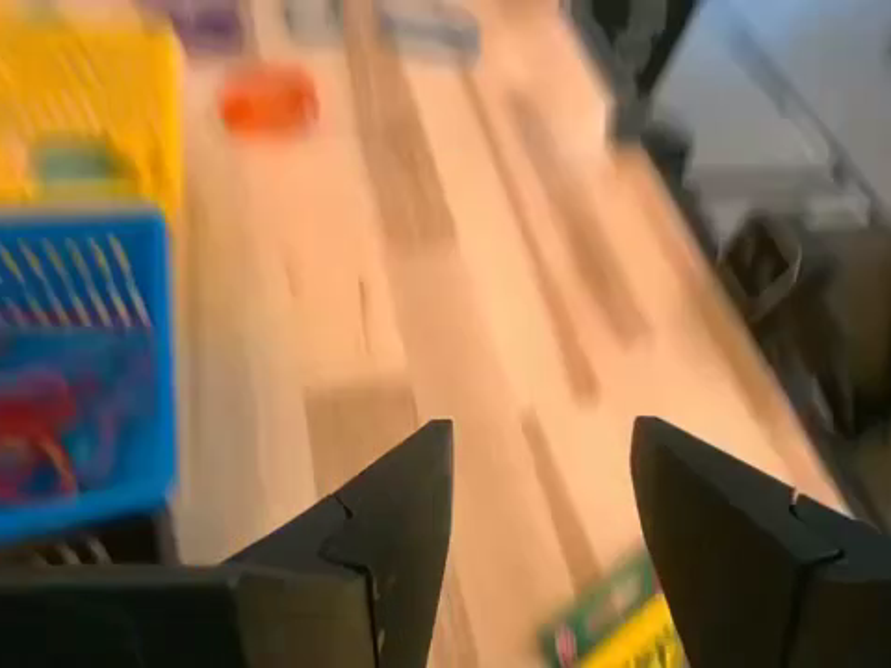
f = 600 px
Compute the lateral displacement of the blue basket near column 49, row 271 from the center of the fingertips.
17.9 cm to the left.
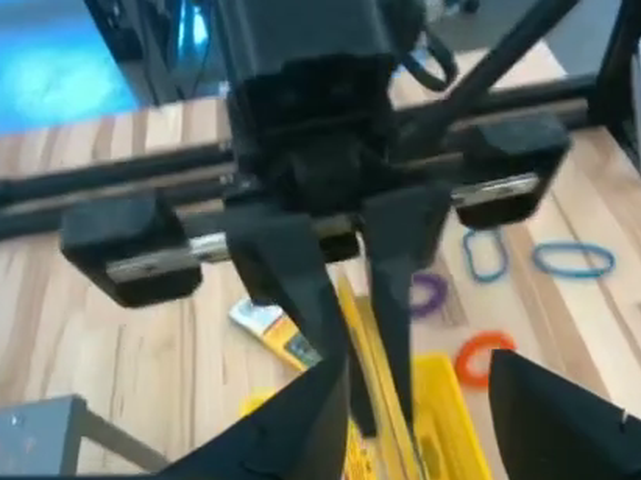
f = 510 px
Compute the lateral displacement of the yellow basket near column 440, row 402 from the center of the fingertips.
3.5 cm to the right.
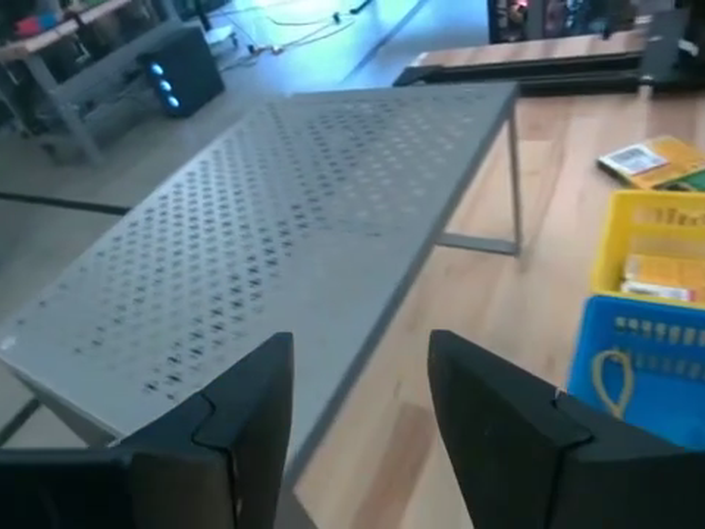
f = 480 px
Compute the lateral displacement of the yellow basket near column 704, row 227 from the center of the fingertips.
26.8 cm to the right.
